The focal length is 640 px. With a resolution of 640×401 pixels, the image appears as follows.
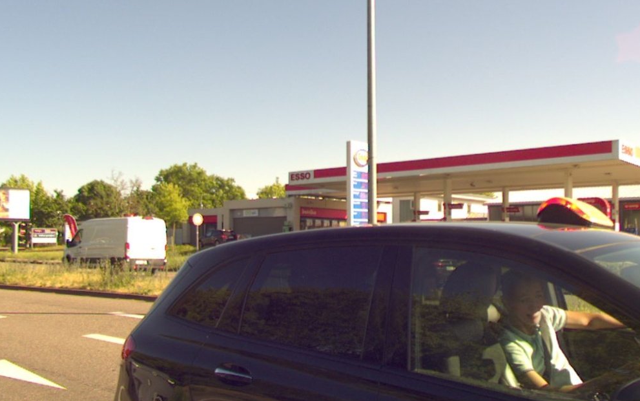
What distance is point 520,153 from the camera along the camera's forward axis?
117ft

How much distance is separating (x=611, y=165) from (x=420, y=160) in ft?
35.3

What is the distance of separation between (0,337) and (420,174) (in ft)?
107

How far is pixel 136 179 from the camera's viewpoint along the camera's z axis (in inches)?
1941

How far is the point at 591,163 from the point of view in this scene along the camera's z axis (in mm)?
34943

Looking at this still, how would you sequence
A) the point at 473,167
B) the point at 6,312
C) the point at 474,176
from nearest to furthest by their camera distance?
the point at 6,312
the point at 473,167
the point at 474,176

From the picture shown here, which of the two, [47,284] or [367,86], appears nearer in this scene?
[367,86]

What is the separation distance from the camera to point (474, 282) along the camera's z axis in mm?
3080

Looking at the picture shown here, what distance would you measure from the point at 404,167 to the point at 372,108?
29843mm

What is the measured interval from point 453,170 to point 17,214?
39.0 meters

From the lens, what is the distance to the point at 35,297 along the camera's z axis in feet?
51.2

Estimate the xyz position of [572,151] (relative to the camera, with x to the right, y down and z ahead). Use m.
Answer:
(13.28, -2.49, 33.88)

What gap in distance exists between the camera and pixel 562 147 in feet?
112

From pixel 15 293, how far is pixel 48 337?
8456 millimetres

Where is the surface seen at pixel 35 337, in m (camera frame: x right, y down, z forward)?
(-4.11, 1.93, 9.26)

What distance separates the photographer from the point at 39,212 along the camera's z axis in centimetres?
7130

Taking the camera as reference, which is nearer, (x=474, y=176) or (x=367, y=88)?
(x=367, y=88)

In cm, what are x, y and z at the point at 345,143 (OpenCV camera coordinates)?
(136, -283, 3291)

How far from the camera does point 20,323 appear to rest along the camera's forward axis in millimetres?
10966

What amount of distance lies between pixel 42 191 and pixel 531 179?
53.8m

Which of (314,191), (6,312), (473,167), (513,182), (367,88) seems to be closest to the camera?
(367,88)

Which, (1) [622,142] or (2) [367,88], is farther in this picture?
(1) [622,142]

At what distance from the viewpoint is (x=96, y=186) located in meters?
74.2
